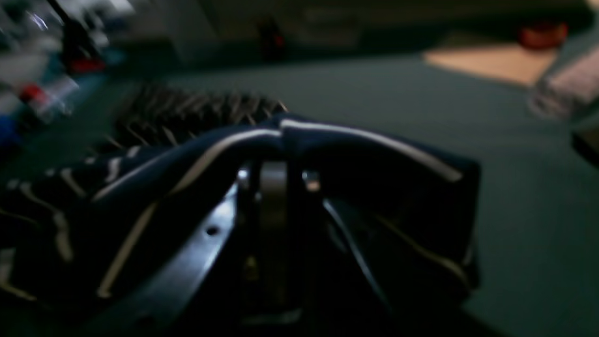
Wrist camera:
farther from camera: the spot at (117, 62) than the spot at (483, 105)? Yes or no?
yes
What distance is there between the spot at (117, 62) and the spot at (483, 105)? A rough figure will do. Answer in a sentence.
Between the spot at (117, 62) and the spot at (483, 105), the distance is 58 centimeters.
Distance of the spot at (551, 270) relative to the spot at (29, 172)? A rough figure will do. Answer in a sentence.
The distance from the spot at (29, 172) to the spot at (551, 270) is 61 centimeters.
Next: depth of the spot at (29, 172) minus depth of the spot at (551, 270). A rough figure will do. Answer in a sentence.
Taking the spot at (551, 270) as the reference, the spot at (29, 172) is farther away by 21 centimeters.
